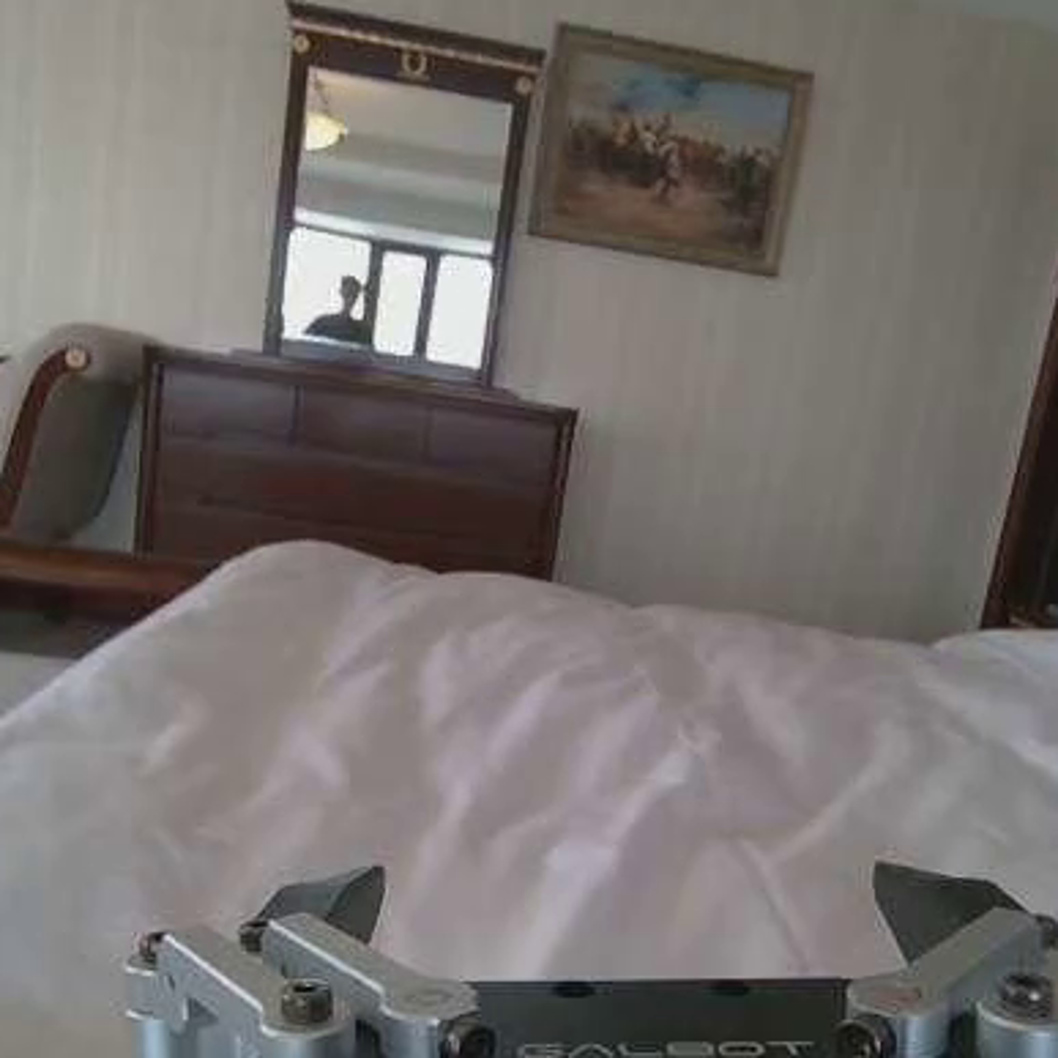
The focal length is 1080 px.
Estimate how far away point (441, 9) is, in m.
3.134
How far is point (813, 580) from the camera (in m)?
3.657
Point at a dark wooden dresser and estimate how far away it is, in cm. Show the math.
Position in the image: (269, 449)
Opposite edges: (146, 450), (562, 489)
Apparent size = √((562 − 146)² + (489 − 450)²) = 418 px
True size ≈ 112.1 cm
Distance from the camera = focal length × true size / apparent size = 1080 × 112.1 / 418 = 289.6 cm
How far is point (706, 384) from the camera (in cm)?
347.0
